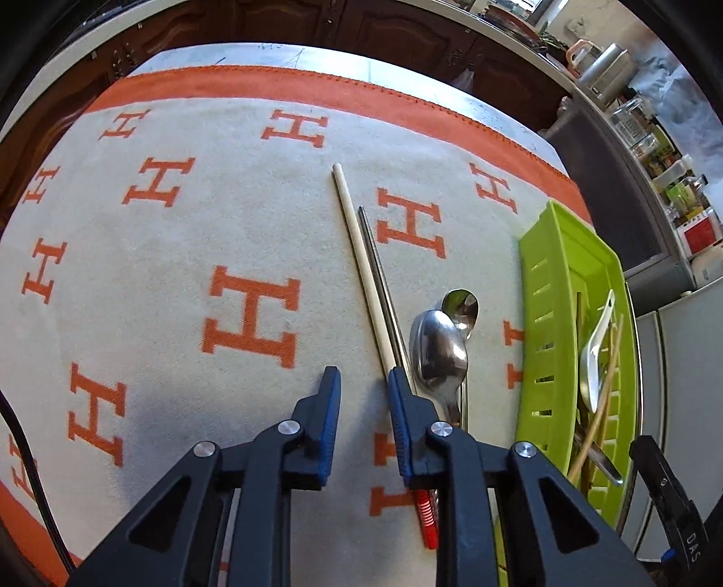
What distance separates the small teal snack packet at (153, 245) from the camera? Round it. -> Small teal snack packet not found.
Quick one: depth of the surface at (223, 90)? Round it. -> 18 centimetres.
Which is further into the scene, the surface at (239, 245) or the surface at (510, 237)? -> The surface at (510, 237).
Range to the white chopstick at (358, 253)? Round it. -> 15 centimetres.
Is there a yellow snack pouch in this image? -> No.
